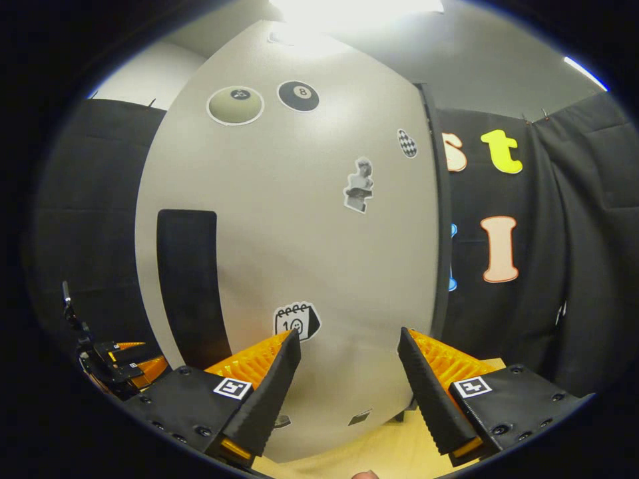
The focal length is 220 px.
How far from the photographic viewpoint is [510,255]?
1.805 ft

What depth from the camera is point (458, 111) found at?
0.690 m

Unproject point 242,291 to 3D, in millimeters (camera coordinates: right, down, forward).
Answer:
(-49, 37, 125)

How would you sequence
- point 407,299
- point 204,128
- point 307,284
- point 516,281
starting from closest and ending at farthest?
point 204,128 → point 307,284 → point 407,299 → point 516,281

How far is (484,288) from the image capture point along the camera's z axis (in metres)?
0.581

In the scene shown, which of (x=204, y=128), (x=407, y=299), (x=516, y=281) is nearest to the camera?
(x=204, y=128)

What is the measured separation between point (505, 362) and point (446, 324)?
0.393 m

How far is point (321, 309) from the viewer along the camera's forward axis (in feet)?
0.528

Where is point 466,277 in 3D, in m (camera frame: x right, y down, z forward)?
(0.516, 0.155, 0.615)

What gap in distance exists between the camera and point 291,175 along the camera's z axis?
5.78 inches

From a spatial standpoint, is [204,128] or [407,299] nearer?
[204,128]

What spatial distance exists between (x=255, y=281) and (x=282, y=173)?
8.4 cm

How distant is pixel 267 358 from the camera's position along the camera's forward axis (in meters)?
0.100

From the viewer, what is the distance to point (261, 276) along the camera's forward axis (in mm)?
134

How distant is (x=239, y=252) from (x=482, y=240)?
2.616 ft

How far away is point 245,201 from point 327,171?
0.238 ft

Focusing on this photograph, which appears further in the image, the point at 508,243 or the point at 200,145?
the point at 508,243

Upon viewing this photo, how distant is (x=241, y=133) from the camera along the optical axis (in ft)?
0.399

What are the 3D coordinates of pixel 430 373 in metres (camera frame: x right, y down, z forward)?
(0.050, 0.073, 0.072)

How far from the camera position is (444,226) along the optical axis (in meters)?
0.268

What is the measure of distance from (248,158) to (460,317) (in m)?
0.825

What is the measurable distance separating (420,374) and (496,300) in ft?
2.553

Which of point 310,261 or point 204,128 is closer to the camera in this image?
point 204,128
